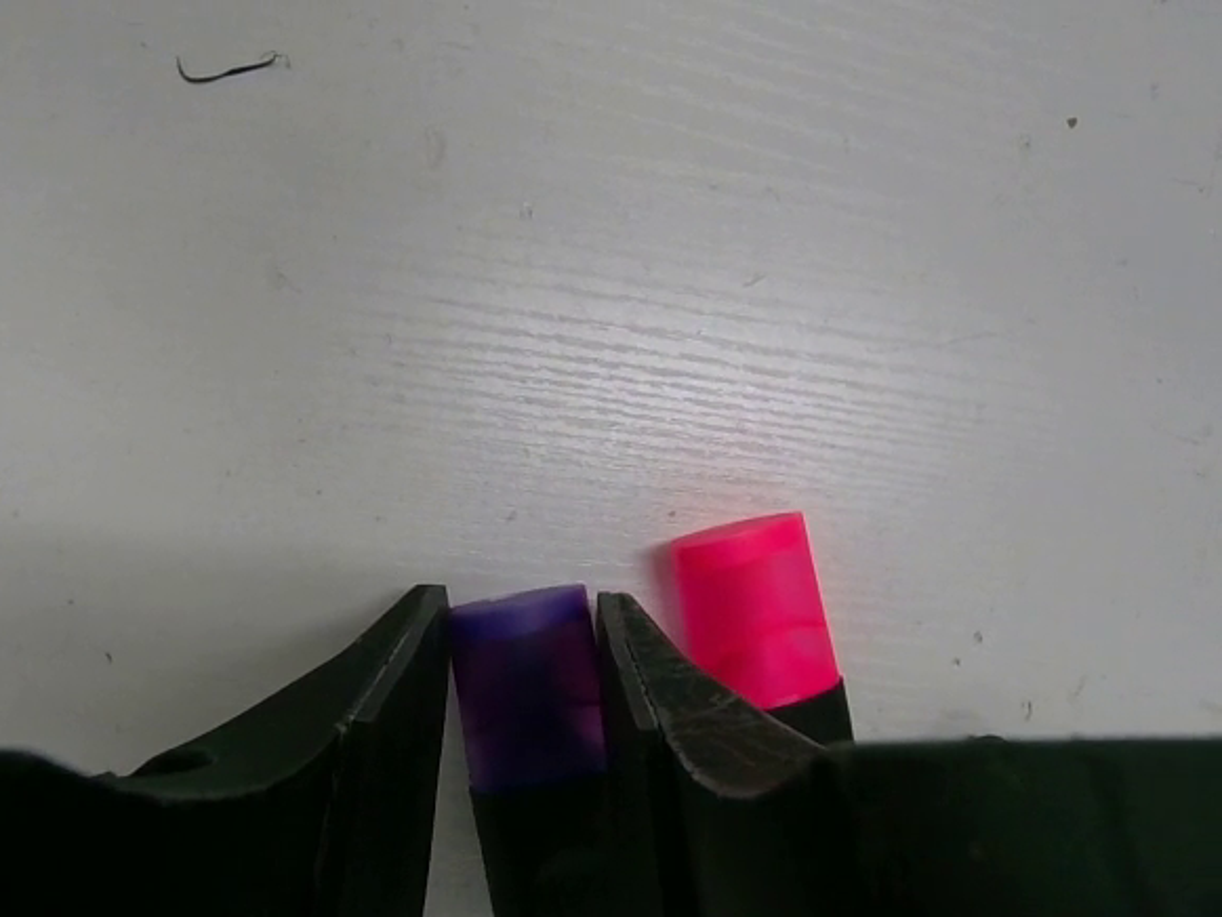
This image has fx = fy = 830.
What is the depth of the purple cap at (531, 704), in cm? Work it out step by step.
Physical size ~ 3.2 cm
Endpoints: (514, 595), (544, 782)
Size in pixels = sqrt((544 - 514)**2 + (782 - 595)**2) = 189 px
Depth = focal length * physical size / size in pixels = 830 * 3.2 / 189 = 14.1 cm
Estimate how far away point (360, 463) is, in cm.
15.1
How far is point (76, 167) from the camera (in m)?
0.145
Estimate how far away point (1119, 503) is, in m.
0.172
